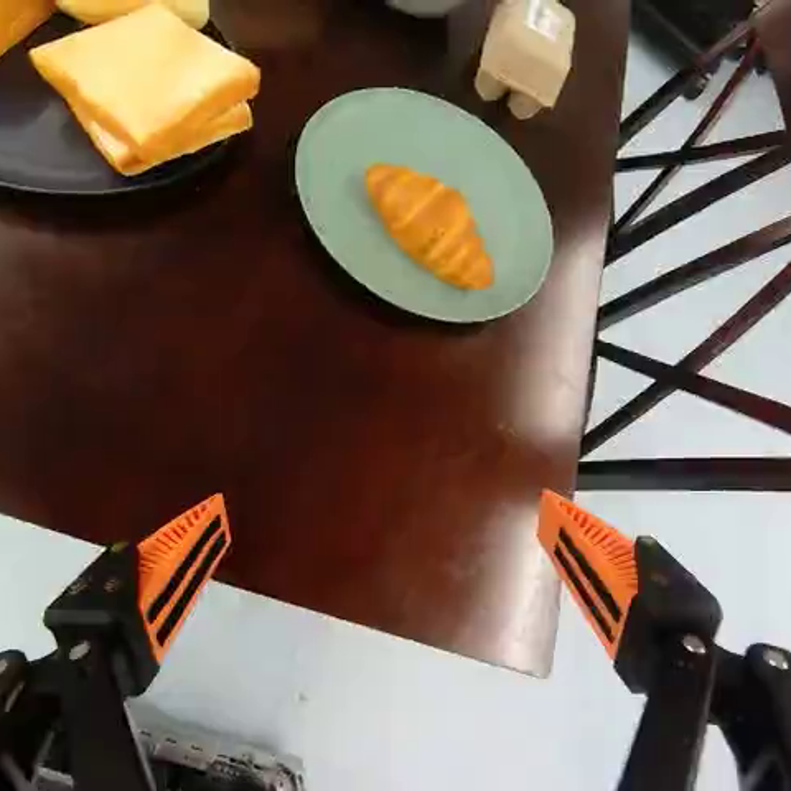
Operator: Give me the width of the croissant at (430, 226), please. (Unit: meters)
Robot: Around 0.065 meters across.
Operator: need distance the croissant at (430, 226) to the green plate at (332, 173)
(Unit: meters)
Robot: 0.101 meters or so.
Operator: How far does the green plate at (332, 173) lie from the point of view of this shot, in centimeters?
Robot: 34.1 centimeters, roughly.
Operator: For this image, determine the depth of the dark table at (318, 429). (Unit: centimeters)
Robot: The dark table at (318, 429) sits about 28.6 centimeters away.
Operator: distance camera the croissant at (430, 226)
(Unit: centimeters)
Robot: 32.5 centimeters.
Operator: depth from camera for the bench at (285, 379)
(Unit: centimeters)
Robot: It's 28.9 centimeters away.
